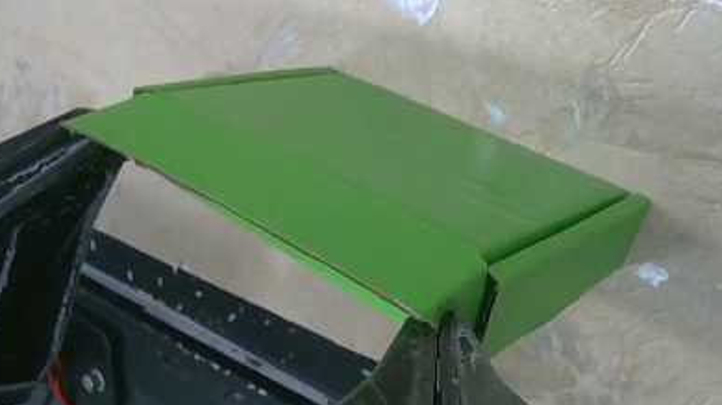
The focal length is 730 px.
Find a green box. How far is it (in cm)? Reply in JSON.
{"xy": [434, 215], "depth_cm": 16.2}
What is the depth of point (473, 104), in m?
0.238
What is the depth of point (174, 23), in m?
0.319
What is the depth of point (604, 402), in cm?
23.6
